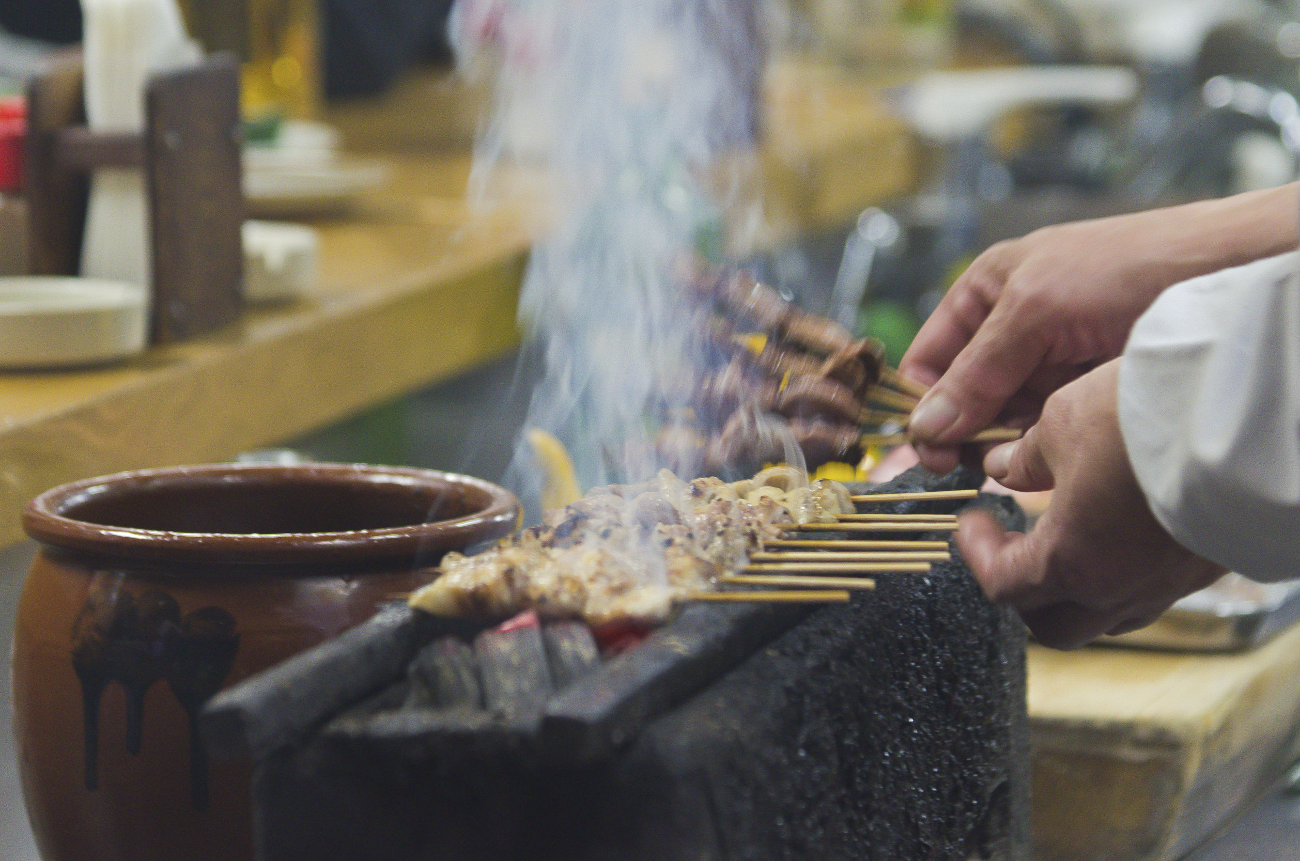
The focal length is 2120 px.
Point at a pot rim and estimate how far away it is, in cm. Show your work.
Position in the image: (268, 546)
Edge pixels: (22, 522), (517, 518)
Size in the image = √((517 - 22)² + (522 - 518)²) = 495 px
Real size ≈ 18.0 cm
Distance = focal length × real size / size in the image = 2120 × 18.0 / 495 = 77.1 cm
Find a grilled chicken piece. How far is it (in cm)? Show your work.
Position in the image: (819, 400)
Edge pixels: (780, 394), (862, 408)
Size in the image = √((862 - 780)² + (408 - 394)²) = 83 px
Real size ≈ 3.9 cm
Distance = focal length × real size / size in the image = 2120 × 3.9 / 83 = 99.6 cm
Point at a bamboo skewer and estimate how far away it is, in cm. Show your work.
Position in the image: (853, 556)
Edge pixels: (749, 559), (952, 556)
Size in the image = √((952 - 749)² + (559 - 556)²) = 203 px
Real size ≈ 7.5 cm
Distance = focal length × real size / size in the image = 2120 × 7.5 / 203 = 78.3 cm
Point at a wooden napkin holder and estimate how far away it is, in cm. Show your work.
Position in the image: (170, 185)
Edge pixels: (64, 65), (238, 317)
Size in the image = √((238 - 64)² + (317 - 65)²) = 306 px
Real size ≈ 19.7 cm
Distance = focal length × real size / size in the image = 2120 × 19.7 / 306 = 136.5 cm
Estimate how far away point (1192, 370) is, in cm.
74.6
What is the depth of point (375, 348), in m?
1.599
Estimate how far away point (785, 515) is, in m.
0.856
